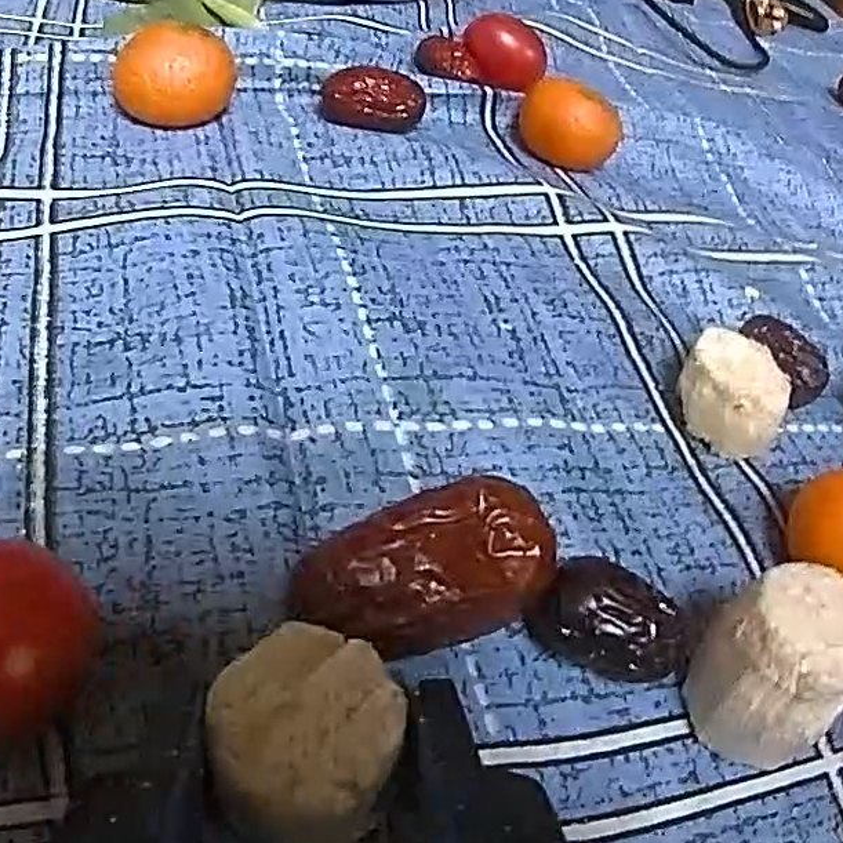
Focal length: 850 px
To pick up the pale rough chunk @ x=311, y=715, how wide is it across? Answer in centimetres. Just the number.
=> 2.7
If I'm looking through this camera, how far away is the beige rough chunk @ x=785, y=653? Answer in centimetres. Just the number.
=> 11.6
